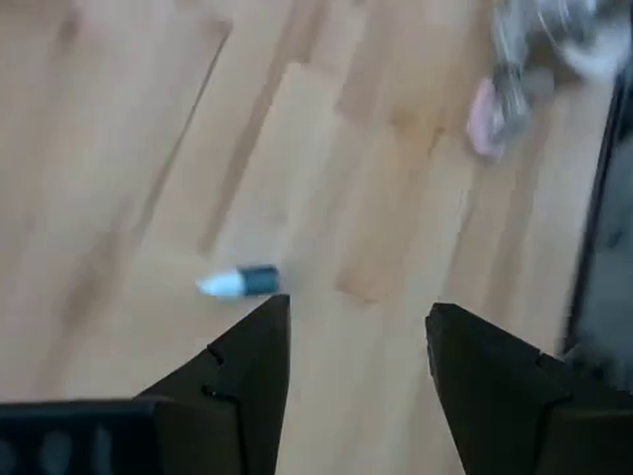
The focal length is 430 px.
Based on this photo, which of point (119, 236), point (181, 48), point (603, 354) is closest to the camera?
point (119, 236)

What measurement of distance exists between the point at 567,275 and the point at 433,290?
152 millimetres

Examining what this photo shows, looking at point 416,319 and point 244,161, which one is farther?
point 416,319

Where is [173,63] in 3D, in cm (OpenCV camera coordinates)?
(-9.3, -11.2, 27.8)

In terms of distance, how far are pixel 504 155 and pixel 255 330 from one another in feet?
1.156

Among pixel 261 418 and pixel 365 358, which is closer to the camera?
pixel 261 418

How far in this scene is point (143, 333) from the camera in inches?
10.23

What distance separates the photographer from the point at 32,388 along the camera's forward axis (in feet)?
0.779

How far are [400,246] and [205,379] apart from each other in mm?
278

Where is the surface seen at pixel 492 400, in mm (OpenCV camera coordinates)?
(31, 29, 74)

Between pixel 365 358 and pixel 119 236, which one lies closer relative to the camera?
pixel 119 236

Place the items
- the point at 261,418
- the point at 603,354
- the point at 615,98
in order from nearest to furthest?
1. the point at 261,418
2. the point at 603,354
3. the point at 615,98

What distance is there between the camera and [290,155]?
0.991ft

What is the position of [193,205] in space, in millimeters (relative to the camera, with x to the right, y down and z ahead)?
(-79, -21, 276)

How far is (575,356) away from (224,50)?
37.4 centimetres

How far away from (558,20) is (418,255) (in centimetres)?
24.1

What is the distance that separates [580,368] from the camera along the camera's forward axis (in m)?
0.353

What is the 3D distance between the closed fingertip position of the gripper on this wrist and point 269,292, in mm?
174

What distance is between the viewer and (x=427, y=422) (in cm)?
32.6

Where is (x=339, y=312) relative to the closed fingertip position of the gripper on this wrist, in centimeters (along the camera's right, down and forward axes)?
(0.4, 3.3, 19.7)

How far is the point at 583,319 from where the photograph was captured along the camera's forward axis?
391 mm

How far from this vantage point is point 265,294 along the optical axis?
0.287m

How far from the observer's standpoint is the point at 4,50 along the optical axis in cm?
24.5

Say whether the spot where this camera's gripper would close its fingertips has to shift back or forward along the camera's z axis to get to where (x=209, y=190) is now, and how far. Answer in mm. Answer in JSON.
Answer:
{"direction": "forward", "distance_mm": 171}

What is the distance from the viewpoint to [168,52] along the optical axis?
277mm

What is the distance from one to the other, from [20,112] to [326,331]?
23.0 centimetres

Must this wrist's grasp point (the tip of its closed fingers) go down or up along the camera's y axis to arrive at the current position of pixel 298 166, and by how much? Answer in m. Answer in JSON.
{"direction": "up", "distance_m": 0.070}
